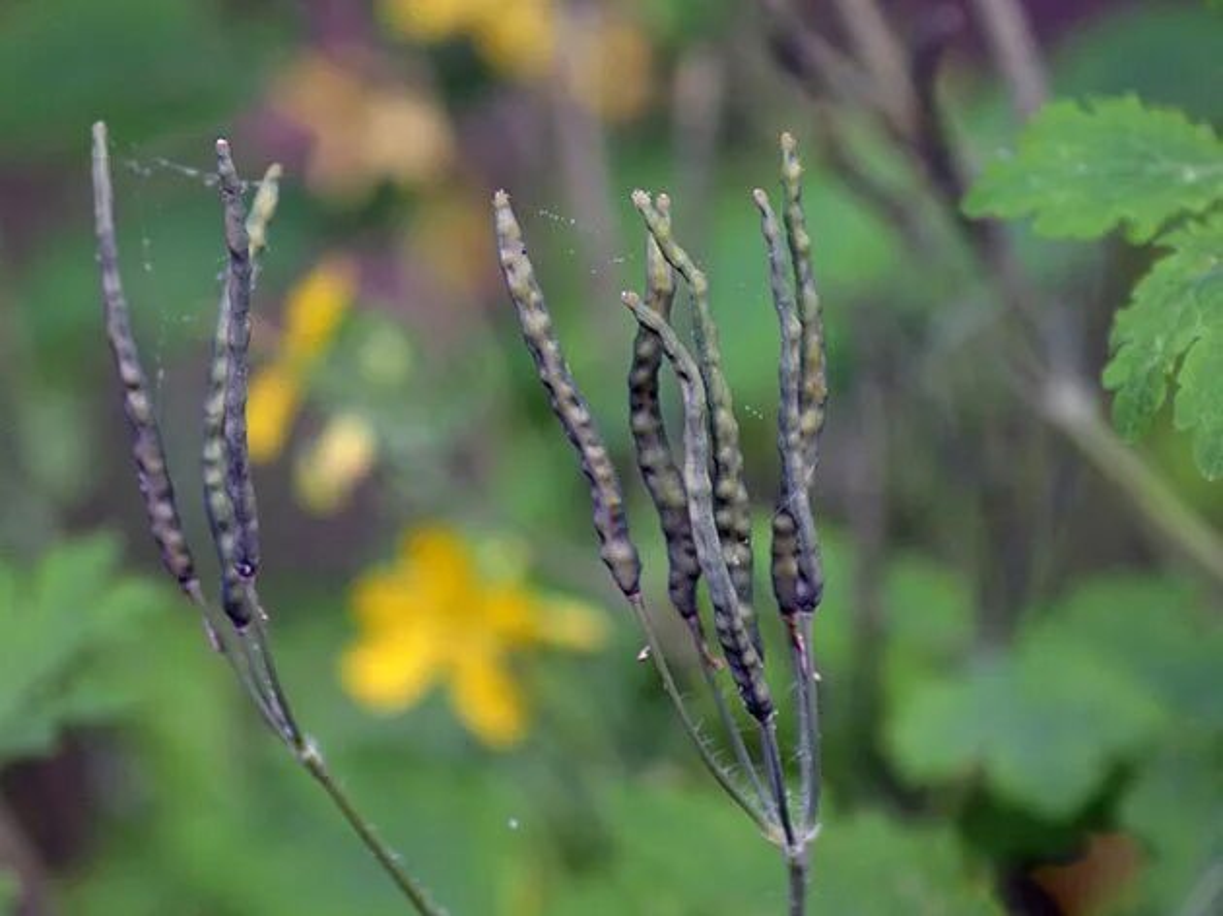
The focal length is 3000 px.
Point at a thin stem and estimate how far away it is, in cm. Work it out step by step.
Pixel: (692, 722)
Opposite edges: (629, 598), (773, 841)
Apparent size = √((773 − 629)² + (841 − 598)²) = 282 px
Physical size ≈ 2.1 cm
Distance from the camera = focal length × physical size ÷ apparent size = 3000 × 2.1 ÷ 282 = 22.3 cm
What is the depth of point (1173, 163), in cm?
25.2
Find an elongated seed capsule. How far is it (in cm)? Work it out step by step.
Pixel: (136, 381)
Opposite edges: (94, 125), (183, 590)
Apparent size = √((183 − 94)² + (590 − 125)²) = 473 px
Physical size ≈ 3.5 cm
Distance from the camera = focal length × physical size ÷ apparent size = 3000 × 3.5 ÷ 473 = 22.2 cm
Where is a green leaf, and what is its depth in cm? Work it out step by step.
Pixel: (1068, 697)
Opposite edges: (901, 771), (1216, 627)
Apparent size = √((1216 − 901)² + (771 − 627)²) = 346 px
Physical size ≈ 3.8 cm
Distance from the camera = focal length × physical size ÷ apparent size = 3000 × 3.8 ÷ 346 = 32.9 cm
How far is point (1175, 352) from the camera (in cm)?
23.3
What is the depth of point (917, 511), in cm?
41.0
